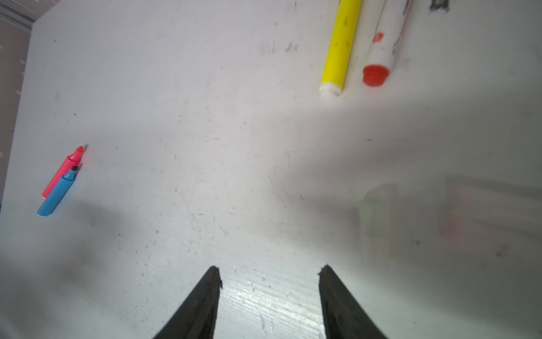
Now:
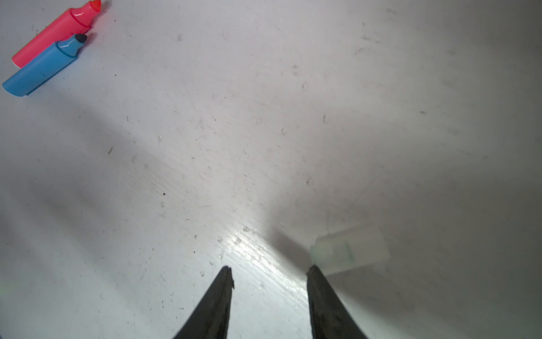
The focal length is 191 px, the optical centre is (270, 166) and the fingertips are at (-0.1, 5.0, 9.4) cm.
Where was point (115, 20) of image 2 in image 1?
[90, 152]
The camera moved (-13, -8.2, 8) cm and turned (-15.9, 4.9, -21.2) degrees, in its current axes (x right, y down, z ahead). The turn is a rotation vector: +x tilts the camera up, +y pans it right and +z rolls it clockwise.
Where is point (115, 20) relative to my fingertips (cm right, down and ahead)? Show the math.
Same point in image 1: (90, 152)
Lens distortion: small
With the camera's turn undone = (90, 152) rotated by (15.9, -4.9, 21.2) degrees = (64, 8)
Disparity in x = 64 - 115 = -51 px
Pixels from centre = 64 - 270 = -206 px
Depth = (focal length * move right - pixels from centre * move ahead) / disparity = (191 * (-13) - (-206) * 8) / (-51) = (-2483 - (-1648)) / (-51) = -835 / (-51) = 16.4 cm
Right of the camera ~ -13.4 cm
Down from the camera ~ -11.8 cm
From the fingertips = (right, down, depth) - fingertips = (-13.4, -11.8, 16.4) - (-0.1, 5.0, 9.4) = (-13.3, -16.8, 7.0) cm
Would closing now pinch that exact spot? no
